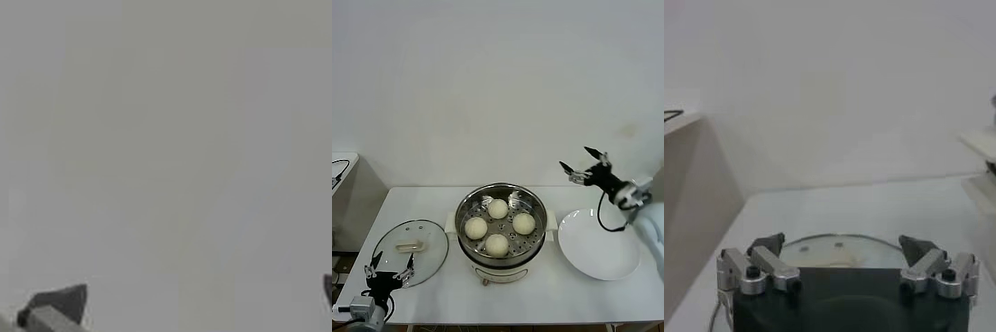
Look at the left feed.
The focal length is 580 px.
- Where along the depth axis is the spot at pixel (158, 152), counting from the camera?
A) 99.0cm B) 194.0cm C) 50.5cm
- C)
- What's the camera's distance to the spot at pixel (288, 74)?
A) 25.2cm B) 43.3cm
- B)
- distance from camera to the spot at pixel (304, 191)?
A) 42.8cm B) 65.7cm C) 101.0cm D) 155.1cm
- A)
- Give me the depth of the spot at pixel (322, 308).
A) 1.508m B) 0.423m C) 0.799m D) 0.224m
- B)
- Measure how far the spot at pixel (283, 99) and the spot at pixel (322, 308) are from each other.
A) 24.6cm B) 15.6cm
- B)
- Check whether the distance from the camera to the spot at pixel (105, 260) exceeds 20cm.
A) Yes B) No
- A)
